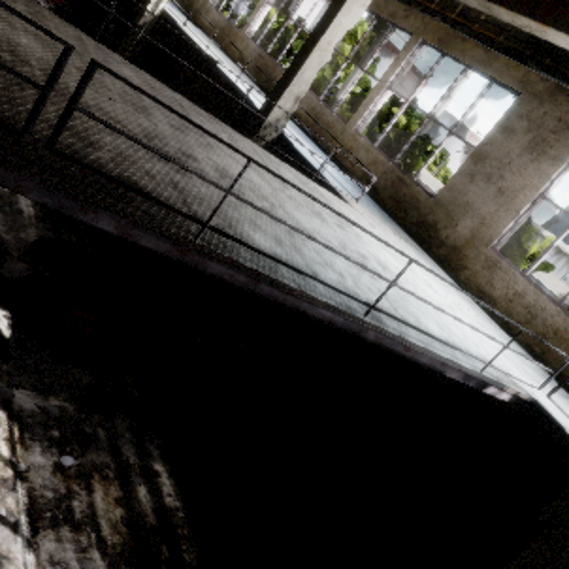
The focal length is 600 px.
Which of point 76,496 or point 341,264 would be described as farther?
point 76,496

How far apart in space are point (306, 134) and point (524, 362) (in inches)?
398

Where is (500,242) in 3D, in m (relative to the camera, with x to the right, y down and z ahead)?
(4.18, -0.77, 11.67)

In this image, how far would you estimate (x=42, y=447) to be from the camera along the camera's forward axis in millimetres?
7381

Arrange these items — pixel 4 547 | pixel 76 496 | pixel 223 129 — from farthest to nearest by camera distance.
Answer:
1. pixel 223 129
2. pixel 76 496
3. pixel 4 547

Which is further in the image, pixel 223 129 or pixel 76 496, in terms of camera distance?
pixel 223 129

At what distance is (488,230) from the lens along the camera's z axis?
11.9 m

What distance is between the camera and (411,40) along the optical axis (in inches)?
607

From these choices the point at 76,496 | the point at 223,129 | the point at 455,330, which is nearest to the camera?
the point at 76,496

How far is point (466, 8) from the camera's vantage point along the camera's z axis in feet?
46.8

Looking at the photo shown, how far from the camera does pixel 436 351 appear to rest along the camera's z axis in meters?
6.08

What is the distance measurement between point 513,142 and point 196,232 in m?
9.70

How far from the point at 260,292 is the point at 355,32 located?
45381 mm

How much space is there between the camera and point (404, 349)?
5967mm

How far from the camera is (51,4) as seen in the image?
22.2 m

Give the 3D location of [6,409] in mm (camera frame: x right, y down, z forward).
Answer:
(-3483, 1603, 7548)

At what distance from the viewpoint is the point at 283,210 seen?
6.91 metres

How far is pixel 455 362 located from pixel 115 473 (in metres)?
4.60

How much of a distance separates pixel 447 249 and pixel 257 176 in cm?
615

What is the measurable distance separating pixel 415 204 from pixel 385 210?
0.84 meters

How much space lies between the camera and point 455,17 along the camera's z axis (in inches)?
568

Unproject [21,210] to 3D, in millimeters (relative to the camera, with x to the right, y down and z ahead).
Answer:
(-5171, -1410, 12251)
